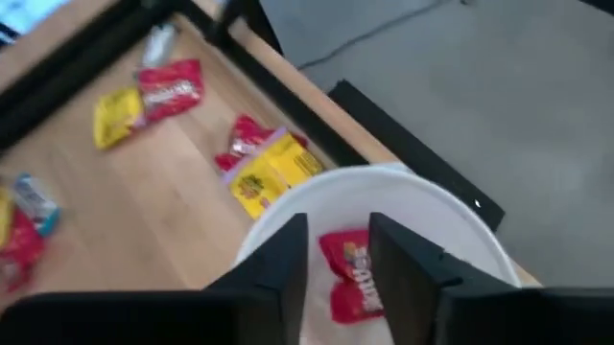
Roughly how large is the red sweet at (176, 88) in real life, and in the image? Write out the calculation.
Actual size ~ 7.3 cm
Edge pixels: (143, 96), (203, 83)
Size in pixels = sqrt((203 - 143)**2 + (96 - 83)**2) = 61 px
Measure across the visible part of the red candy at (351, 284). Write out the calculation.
Actual size ~ 6.7 cm
Edge pixels: (341, 232), (359, 320)
Size in pixels = sqrt((359 - 341)**2 + (320 - 232)**2) = 90 px
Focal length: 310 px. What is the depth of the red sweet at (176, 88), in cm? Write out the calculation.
Distance = focal length * actual size / size in pixels = 310 * 7.3 / 61 = 37.1 cm
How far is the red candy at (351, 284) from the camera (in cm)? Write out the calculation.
Distance = focal length * actual size / size in pixels = 310 * 6.7 / 90 = 23.1 cm
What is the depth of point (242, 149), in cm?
31.2
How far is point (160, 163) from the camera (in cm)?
34.4
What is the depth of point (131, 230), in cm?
32.4
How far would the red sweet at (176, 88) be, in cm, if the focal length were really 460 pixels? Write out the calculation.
Distance = focal length * actual size / size in pixels = 460 * 7.3 / 61 = 55.0 cm
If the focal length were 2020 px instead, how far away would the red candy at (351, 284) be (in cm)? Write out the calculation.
Distance = focal length * actual size / size in pixels = 2020 * 6.7 / 90 = 150.4 cm
